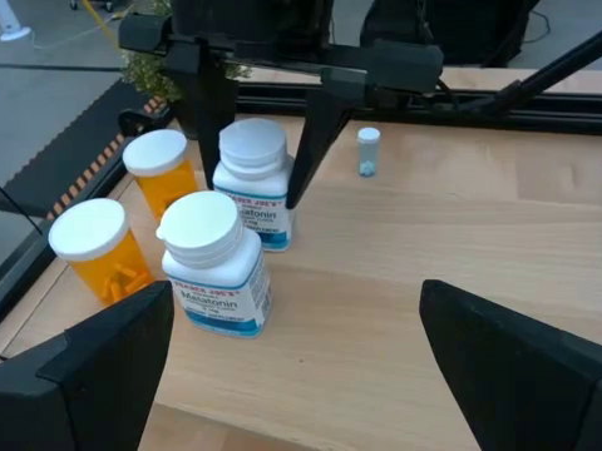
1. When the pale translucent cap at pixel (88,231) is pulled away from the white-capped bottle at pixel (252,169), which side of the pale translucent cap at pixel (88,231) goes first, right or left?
Left.
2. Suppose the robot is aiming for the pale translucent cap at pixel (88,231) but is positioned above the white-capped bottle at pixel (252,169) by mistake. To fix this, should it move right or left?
Left.
